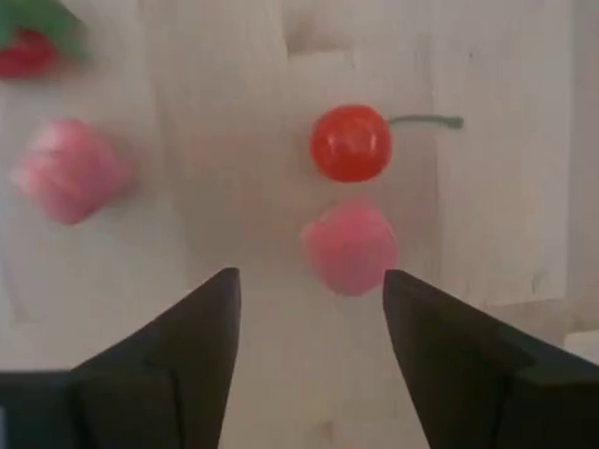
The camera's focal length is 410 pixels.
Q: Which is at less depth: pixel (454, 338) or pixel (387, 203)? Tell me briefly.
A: Pixel (454, 338), by the look of it.
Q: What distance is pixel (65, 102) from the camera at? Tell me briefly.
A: Pixel (65, 102) sits about 5.4 in away.
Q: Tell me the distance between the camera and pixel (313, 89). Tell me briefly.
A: Its depth is about 5.4 in.
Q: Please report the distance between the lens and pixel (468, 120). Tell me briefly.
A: Somewhere near 5.6 in.
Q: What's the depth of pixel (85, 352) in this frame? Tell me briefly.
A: I'd estimate 6.0 in.
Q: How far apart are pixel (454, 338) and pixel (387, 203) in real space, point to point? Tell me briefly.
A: Somewhere around 3.1 in.
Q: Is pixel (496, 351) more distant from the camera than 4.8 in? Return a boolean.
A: False
